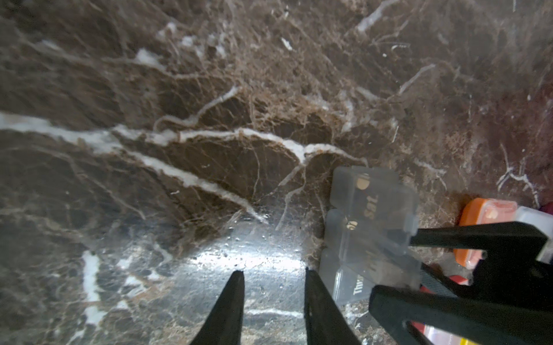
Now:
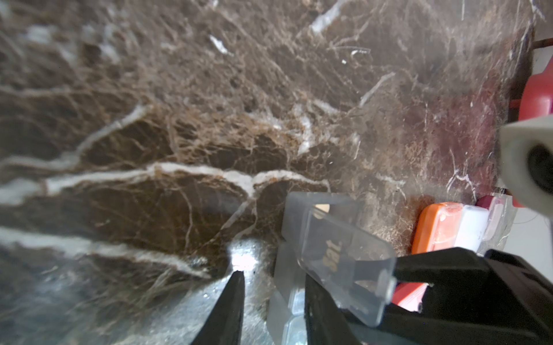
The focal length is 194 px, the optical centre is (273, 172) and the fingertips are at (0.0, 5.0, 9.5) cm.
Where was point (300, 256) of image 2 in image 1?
[348, 214]
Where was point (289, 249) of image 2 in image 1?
[338, 213]
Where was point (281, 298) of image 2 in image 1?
[331, 257]
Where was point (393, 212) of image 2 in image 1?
[432, 200]
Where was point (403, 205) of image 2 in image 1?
[443, 196]
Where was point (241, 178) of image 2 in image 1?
[295, 147]
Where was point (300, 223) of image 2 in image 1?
[347, 189]
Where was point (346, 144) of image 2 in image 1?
[385, 127]
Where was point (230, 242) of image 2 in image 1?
[284, 197]
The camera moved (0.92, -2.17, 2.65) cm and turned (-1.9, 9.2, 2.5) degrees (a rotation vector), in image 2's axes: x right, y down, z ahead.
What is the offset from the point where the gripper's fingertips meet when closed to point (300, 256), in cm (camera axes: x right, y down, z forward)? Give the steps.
Match in image 1: (348, 214)
Lens distortion: small
Corrected for the turn = (348, 214) rotated by (1.9, -9.2, -2.5) degrees = (315, 203)
Parallax in y = 203 − 256 = -53 px
Pixels from centre = 203 − 172 = 31 px
Depth = (focal length × move down − pixels from centre × move ahead) / parallax = (194 × (-2.17) − 31 × 2.65) / (-53) = (-420.98 − 82.15) / (-53) = -503.13 / (-53) = 9.5 cm
Right of the camera ≈ 1.3 cm
Down from the camera ≈ 3.9 cm
From the fingertips = (right, down, depth) − fingertips = (1.3, 3.9, 9.5) − (0.0, 5.0, 9.5) = (1.3, -1.1, 0.0) cm
Is that point where the fingertips would close? maybe
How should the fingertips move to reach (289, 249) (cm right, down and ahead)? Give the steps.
Match in image 1: (338, 213)
Lens distortion: small
Corrected for the turn = (338, 213) rotated by (1.9, -9.2, -2.5) degrees = (306, 203)
Parallax in y = 203 − 249 = -46 px
Pixels from centre = 203 − 172 = 31 px
Depth = (focal length × move down − pixels from centre × move ahead) / parallax = (194 × (-2.17) − 31 × 2.65) / (-46) = (-420.98 − 82.15) / (-46) = -503.13 / (-46) = 10.9 cm
Right of the camera ≈ 0.9 cm
Down from the camera ≈ 4.0 cm
From the fingertips = (right, down, depth) − fingertips = (0.9, 4.0, 10.9) − (0.0, 5.0, 9.5) = (0.9, -1.0, 1.4) cm
Is that point where the fingertips would close? no
